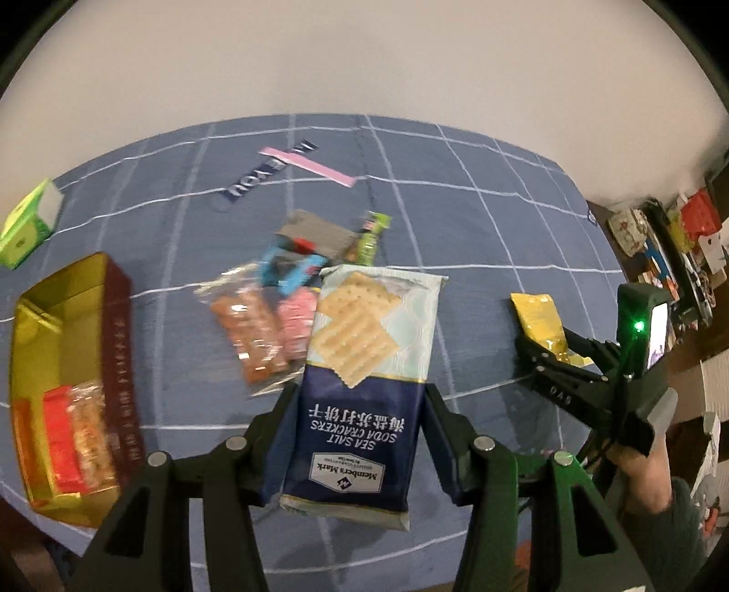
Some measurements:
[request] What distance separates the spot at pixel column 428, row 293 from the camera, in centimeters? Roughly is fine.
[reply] Estimated at 12 centimetres.
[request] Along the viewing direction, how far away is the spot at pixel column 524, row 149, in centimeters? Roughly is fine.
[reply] The camera is 44 centimetres from the spot at pixel column 524, row 149.
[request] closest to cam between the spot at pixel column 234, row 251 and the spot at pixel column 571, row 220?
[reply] the spot at pixel column 234, row 251
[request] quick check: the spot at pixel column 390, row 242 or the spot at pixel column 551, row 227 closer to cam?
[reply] The closer one is the spot at pixel column 390, row 242.
